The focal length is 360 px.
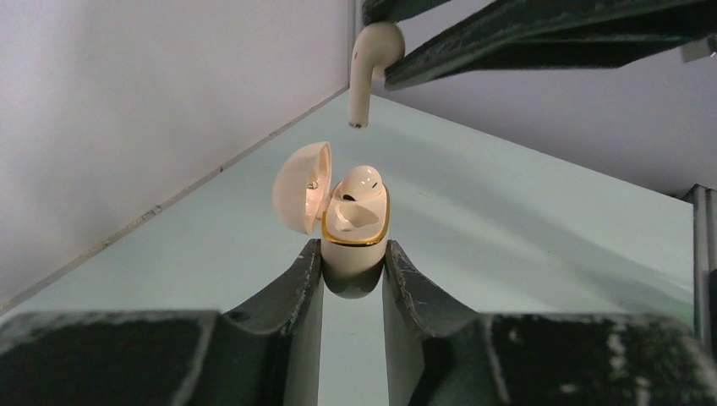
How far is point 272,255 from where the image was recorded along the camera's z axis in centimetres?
50.9

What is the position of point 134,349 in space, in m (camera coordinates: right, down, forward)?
(-0.020, 0.013, 0.032)

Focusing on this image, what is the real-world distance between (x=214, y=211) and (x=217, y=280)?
0.137 meters

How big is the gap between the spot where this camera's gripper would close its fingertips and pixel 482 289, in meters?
0.379

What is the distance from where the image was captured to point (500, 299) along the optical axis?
468 mm

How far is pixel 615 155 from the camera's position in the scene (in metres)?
0.682

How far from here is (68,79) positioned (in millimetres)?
420

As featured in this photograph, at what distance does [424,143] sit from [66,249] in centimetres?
60.2

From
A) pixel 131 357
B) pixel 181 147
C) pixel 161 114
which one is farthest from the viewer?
pixel 181 147

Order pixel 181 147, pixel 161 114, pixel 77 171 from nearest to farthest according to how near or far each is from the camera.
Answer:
pixel 77 171
pixel 161 114
pixel 181 147

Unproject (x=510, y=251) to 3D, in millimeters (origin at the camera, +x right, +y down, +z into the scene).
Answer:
(216, 70, 526)

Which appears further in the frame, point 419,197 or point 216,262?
point 419,197

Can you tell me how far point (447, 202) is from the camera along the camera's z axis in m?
0.597

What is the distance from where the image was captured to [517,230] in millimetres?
558

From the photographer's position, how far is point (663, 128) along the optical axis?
61.8cm

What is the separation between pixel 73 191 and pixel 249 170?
0.254 metres

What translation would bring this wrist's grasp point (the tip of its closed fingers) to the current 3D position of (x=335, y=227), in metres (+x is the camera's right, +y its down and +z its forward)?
(-0.007, -0.011, -0.029)

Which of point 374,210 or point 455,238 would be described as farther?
point 455,238

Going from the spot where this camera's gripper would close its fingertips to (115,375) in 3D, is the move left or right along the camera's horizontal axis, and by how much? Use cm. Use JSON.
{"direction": "left", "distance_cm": 1.9}

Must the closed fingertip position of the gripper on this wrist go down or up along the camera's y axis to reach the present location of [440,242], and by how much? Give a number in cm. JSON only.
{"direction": "down", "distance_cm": 3.8}

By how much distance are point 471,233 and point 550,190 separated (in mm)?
187

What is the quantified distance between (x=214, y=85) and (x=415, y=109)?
423mm

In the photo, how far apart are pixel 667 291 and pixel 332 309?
448 millimetres

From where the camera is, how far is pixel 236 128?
0.662 metres

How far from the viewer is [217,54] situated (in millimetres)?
570

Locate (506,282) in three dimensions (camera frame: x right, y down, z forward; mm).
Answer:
(195, 106, 489)

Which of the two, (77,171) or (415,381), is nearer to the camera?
(415,381)
